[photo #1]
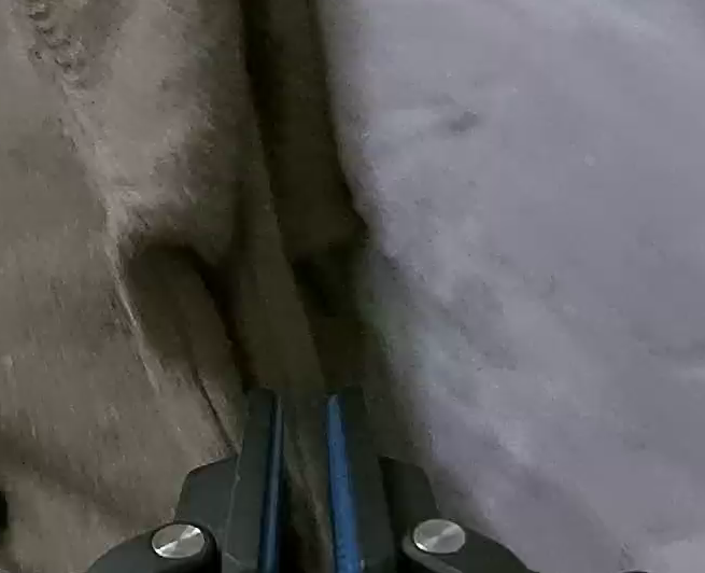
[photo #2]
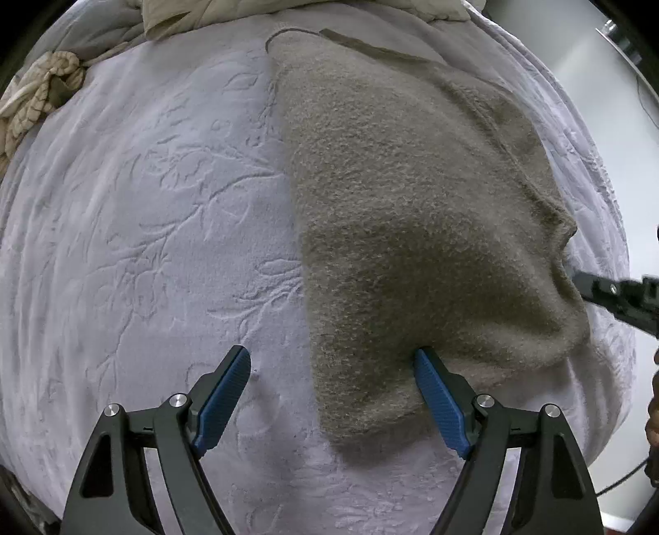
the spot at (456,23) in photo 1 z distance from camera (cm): 13.0
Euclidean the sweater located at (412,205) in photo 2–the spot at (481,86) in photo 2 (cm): 17.5
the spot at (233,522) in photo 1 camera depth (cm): 8.5
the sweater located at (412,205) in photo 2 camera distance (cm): 11.1
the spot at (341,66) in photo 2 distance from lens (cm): 12.2
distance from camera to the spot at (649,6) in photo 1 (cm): 10.5
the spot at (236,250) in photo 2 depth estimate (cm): 13.2
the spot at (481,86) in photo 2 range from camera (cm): 14.7
